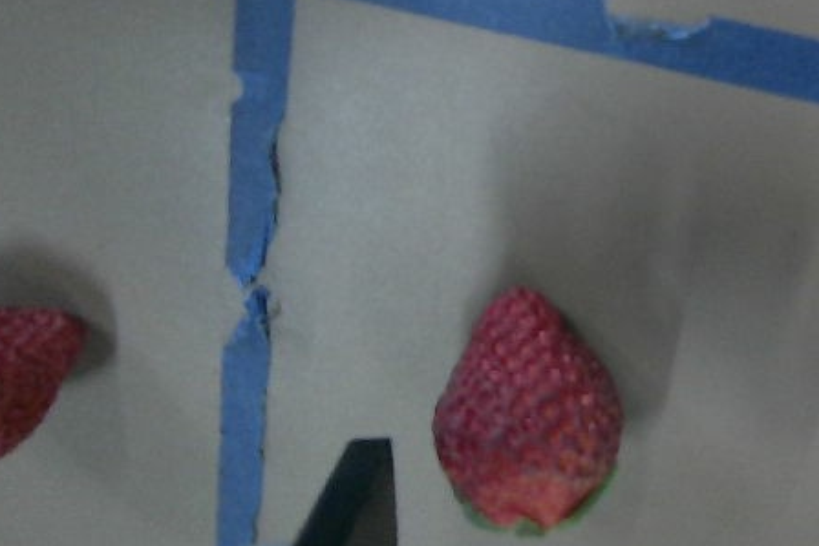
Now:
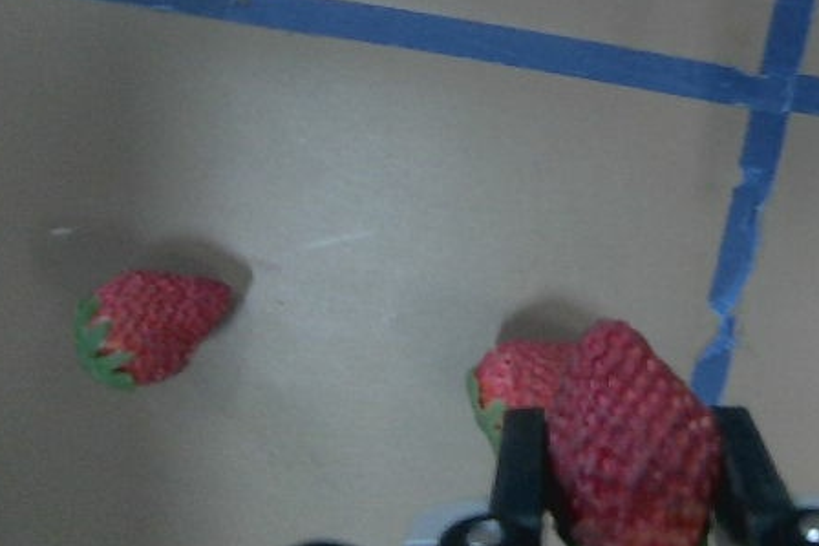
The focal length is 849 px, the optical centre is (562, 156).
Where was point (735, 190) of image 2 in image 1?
[234, 107]
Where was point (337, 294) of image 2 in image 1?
out of view
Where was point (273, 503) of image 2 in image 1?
out of view
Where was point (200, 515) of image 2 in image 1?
out of view
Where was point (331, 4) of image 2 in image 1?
out of view
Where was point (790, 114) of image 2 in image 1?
out of view
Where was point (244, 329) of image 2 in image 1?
out of view
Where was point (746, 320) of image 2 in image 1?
[283, 296]
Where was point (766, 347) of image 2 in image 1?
[316, 336]
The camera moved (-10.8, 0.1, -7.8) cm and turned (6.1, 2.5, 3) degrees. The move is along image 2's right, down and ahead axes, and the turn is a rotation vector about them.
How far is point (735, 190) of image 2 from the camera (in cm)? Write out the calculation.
Same point in image 1: (234, 107)
Lens distortion: small
Without the rotation = (234, 107) rotated by (-6.1, -2.5, -3) degrees = (191, 216)
Parallax in x = 191 − 735 = -544 px
Pixels from centre = 191 − 562 = -371 px
Depth = (focal length × move right − pixels from centre × move ahead) ÷ parallax = (849 × (-10.8) − (-371) × (-7.8)) ÷ (-544) = (-9169.2 − 2893.8) ÷ (-544) = -12063 ÷ (-544) = 22.2 cm
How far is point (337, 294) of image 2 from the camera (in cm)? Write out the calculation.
Same point in image 1: out of view, so can't triangulate
Depth by eye ≈ 23.9 cm
